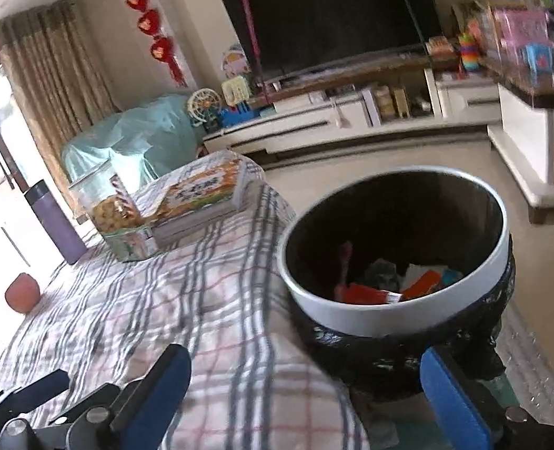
Input: What distance separates the round trash bin seen at column 402, row 314 from the camera?
a: 17.9 cm
b: 38.4 cm
Output: a: 17.9 cm
Input: In this photo, does the spot at pixel column 416, row 65 lie less than 69 cm from the point the shot was taken from?
a: Yes
b: No
Output: b: No
Input: What's the distance to the spot at pixel column 193, row 305 from the camera position?
a: 6.9 cm
b: 30.2 cm
c: 14.5 cm
Output: b: 30.2 cm
